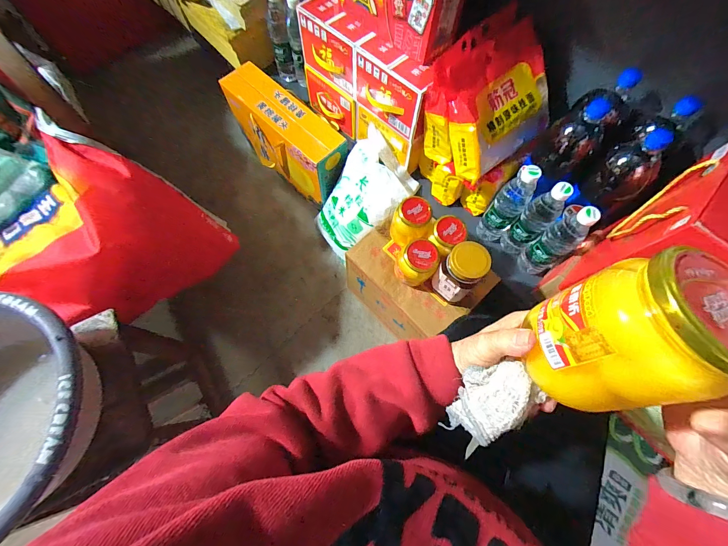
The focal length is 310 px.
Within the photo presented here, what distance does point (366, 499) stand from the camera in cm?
18.2

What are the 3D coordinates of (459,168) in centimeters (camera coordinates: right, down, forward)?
(21.4, -23.5, 70.1)

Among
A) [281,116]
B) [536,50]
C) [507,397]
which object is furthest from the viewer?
[281,116]

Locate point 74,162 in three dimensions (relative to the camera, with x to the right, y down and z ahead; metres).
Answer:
(-0.603, -0.231, 0.650)

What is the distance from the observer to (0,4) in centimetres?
78.4

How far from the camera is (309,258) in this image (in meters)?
1.076

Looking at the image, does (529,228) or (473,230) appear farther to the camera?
(473,230)

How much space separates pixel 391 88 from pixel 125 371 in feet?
2.940

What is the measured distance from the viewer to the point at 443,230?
650mm

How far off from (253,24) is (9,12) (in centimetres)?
59.8

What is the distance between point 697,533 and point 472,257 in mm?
420

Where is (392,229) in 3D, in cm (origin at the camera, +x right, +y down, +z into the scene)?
(6.6, -10.2, 72.1)

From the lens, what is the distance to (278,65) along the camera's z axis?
1.014 metres

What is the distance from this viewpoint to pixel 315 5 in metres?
0.758

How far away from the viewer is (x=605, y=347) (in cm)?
17.6

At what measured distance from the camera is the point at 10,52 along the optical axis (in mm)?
662

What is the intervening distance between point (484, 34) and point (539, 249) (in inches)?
17.74

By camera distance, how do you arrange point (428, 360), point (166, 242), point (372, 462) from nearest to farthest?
point (372, 462), point (428, 360), point (166, 242)

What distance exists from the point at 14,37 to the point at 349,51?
787 mm

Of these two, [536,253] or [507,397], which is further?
[536,253]

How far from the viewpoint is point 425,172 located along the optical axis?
0.864 m

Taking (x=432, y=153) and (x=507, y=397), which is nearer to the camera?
(x=507, y=397)

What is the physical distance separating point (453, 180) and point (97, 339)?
0.846 meters
